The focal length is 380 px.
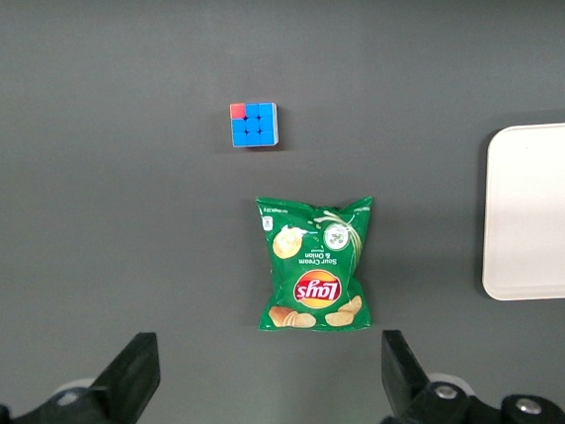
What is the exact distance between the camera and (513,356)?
1.987 feet

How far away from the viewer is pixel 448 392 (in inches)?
3.76

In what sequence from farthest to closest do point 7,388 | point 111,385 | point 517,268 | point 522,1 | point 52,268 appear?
point 7,388 > point 52,268 > point 517,268 > point 522,1 > point 111,385

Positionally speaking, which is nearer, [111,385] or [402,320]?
[111,385]

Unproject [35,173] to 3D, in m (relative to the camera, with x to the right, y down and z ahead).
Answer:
(-0.366, -0.057, 0.576)

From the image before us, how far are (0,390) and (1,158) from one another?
398 millimetres

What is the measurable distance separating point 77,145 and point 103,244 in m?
0.151

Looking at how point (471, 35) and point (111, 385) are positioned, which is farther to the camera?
point (471, 35)

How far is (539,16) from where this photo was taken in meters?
0.496

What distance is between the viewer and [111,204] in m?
0.581

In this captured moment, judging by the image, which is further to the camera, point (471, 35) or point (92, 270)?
point (92, 270)

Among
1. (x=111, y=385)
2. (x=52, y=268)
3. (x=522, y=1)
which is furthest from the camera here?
(x=52, y=268)

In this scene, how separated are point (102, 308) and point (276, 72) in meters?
0.455

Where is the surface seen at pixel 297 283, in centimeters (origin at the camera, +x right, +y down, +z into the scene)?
(2.2, 10.1, 54.3)

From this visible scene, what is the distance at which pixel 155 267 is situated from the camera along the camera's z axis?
60.0 centimetres

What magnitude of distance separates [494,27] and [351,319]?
451 millimetres

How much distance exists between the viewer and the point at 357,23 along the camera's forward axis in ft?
1.672

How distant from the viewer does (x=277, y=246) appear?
539mm

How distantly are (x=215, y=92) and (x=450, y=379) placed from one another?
561 millimetres

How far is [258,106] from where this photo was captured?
0.495 metres

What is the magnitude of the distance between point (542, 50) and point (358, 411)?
0.616m

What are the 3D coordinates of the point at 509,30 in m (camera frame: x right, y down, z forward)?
(0.305, -0.245, 0.502)

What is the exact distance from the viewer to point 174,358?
636 millimetres
